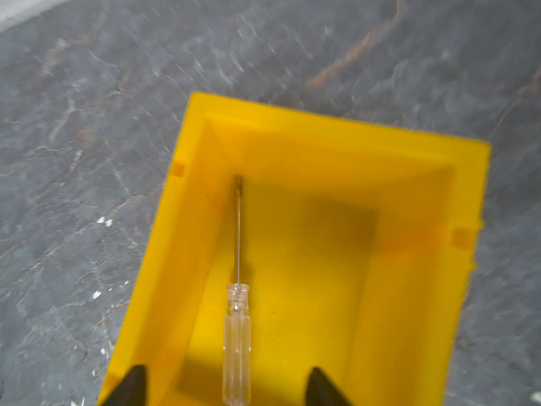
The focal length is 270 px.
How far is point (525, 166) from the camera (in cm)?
16.3
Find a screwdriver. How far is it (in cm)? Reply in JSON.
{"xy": [236, 365], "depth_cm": 16.7}
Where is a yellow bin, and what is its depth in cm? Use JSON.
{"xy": [334, 317], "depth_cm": 16.6}
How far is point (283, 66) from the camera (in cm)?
20.3
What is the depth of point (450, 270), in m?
0.094
